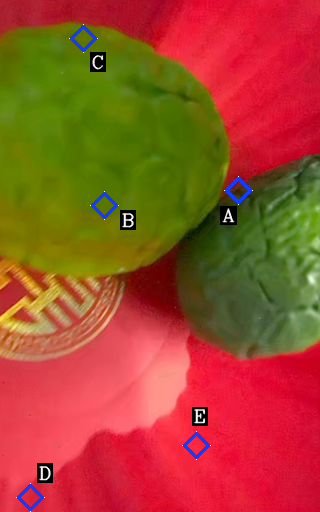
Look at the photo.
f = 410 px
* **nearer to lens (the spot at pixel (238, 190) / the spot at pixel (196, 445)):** The spot at pixel (238, 190)
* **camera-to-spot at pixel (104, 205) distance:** 9.9 centimetres
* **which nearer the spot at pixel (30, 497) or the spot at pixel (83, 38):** The spot at pixel (83, 38)
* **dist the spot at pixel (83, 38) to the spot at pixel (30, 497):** 13.6 centimetres
